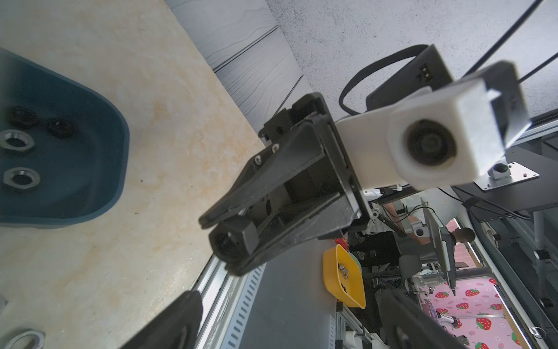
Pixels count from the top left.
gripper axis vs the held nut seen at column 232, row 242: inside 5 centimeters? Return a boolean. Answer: true
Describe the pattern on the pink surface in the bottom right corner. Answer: It is printed with red strawberries.
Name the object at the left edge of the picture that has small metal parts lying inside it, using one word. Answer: Tray
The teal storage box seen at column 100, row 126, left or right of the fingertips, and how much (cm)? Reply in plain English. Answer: It comes to 25.1 centimeters to the left.
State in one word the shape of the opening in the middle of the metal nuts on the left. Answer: Round
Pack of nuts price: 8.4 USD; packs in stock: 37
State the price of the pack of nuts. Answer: 8.4 USD
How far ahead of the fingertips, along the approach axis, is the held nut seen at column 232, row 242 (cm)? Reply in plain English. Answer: 0.8 centimeters along the approach axis.
